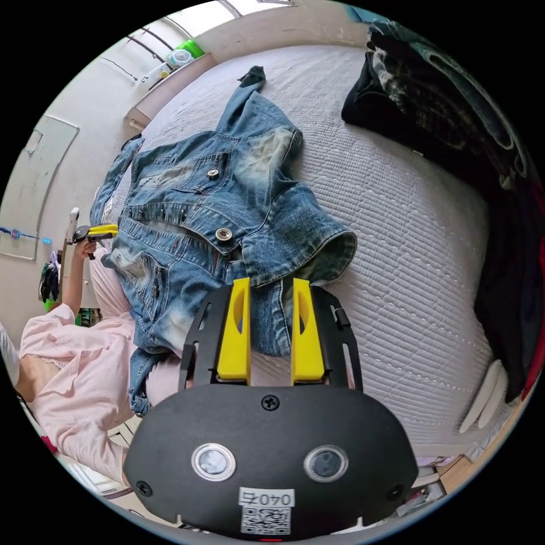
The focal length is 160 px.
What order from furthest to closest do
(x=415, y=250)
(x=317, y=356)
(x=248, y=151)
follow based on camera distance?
(x=248, y=151), (x=415, y=250), (x=317, y=356)

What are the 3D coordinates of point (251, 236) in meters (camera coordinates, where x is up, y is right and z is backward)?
(0.053, -0.029, -0.192)

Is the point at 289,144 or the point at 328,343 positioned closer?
the point at 328,343

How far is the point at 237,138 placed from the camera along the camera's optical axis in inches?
9.39

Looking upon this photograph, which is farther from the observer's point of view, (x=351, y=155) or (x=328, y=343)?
(x=351, y=155)

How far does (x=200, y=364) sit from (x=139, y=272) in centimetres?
35.8

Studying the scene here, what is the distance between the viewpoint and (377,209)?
173 millimetres

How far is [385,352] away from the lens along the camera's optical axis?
15.1 centimetres

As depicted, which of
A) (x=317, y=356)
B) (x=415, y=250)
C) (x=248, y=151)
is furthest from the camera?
(x=248, y=151)

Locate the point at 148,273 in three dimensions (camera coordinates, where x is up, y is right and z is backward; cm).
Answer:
(1.1, -26.3, -27.1)

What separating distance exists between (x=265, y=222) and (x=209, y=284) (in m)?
0.109

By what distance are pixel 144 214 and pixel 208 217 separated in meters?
0.266

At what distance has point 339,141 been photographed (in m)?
0.198

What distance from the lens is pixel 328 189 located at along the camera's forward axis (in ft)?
0.645

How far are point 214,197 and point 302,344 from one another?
252mm

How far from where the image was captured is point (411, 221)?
15.7 cm

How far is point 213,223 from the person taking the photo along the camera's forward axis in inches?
8.18

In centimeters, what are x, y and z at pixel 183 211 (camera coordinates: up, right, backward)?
(11.8, -15.9, -23.7)

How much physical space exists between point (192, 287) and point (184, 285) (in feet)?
0.045

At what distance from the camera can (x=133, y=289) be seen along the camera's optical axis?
0.935 feet

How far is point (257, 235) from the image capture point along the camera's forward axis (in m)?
0.191

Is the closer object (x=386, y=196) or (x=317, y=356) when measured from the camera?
(x=317, y=356)

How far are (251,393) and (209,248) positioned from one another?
0.671ft
